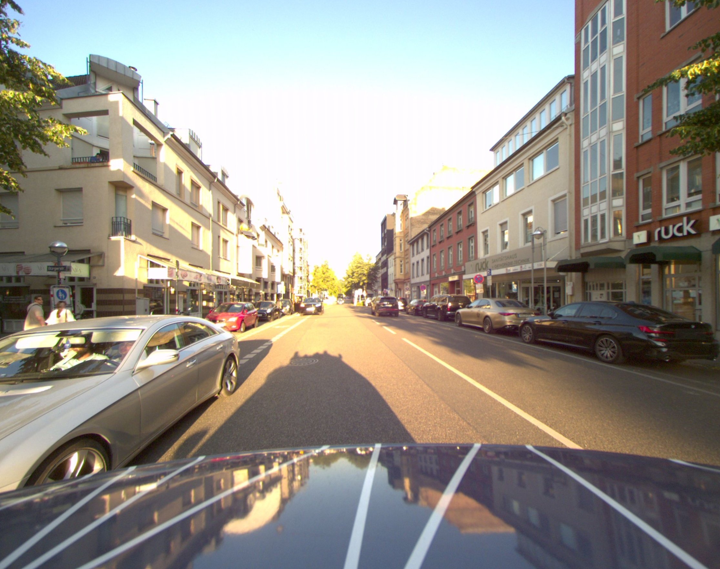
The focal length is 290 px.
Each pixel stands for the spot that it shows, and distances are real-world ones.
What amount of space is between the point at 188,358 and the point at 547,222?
1649 cm

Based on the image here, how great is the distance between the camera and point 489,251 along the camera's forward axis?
20.5 m

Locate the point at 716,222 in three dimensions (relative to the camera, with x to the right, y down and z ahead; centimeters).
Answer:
(992, -173, 758)

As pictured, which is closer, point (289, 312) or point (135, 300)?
point (135, 300)

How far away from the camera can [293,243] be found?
55890 millimetres

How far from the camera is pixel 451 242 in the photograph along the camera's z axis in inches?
1102

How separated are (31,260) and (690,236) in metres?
24.3

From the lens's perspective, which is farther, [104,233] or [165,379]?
[104,233]

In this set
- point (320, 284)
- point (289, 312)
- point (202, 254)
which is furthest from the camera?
point (320, 284)

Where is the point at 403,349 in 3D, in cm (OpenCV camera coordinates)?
(137, 196, 872)

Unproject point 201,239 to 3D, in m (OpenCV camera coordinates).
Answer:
(-10.67, -3.01, 20.91)

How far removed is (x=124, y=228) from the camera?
553 inches

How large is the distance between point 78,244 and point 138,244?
7.08 ft

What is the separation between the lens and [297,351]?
9.16 metres

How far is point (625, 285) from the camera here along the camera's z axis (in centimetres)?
1038

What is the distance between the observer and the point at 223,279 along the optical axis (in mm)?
21141

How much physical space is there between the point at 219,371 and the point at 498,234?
1933cm

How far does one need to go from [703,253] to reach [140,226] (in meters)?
21.4

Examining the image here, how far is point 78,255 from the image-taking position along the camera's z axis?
45.2 feet

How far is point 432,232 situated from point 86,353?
110 feet

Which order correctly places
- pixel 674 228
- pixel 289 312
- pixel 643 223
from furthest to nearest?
pixel 289 312, pixel 643 223, pixel 674 228

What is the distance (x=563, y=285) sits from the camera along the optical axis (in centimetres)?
1543

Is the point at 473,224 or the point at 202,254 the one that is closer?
the point at 202,254
